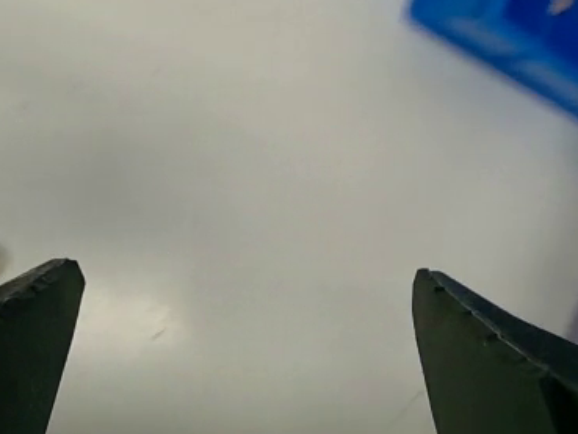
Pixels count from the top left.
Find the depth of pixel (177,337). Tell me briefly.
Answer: That's 43.5 cm.
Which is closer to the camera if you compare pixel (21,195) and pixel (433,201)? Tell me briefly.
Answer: pixel (21,195)
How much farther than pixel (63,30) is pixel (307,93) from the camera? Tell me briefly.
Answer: Pixel (307,93) sits 10.5 cm further back.
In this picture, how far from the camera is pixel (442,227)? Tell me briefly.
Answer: Pixel (442,227) sits about 56.3 cm away.
